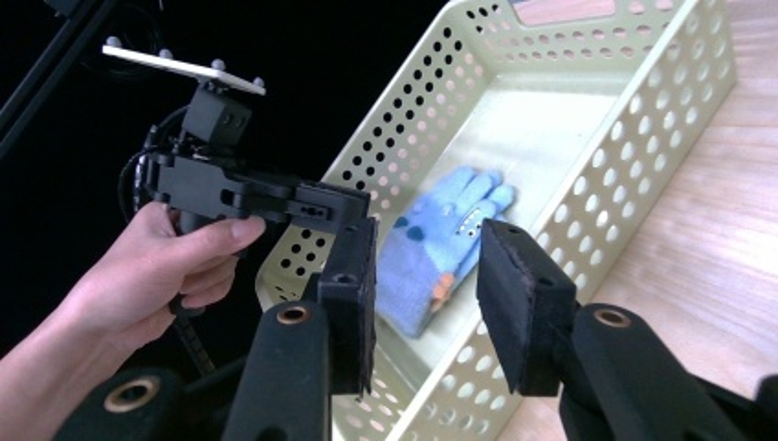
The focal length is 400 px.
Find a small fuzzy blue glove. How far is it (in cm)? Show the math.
Position in the image: (428, 258)
Edge pixels: (380, 313), (492, 172)
Apparent span = sqrt((492 - 380)^2 + (313 - 172)^2) = 180 px
Real span ≈ 13.5 cm
Depth = focal length * real span / apparent span = 400 * 13.5 / 180 = 30.0 cm
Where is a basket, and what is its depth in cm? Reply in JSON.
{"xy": [573, 103], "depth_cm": 29.5}
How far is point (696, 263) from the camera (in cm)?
19.2
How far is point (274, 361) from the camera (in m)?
0.058
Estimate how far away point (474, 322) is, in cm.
16.4
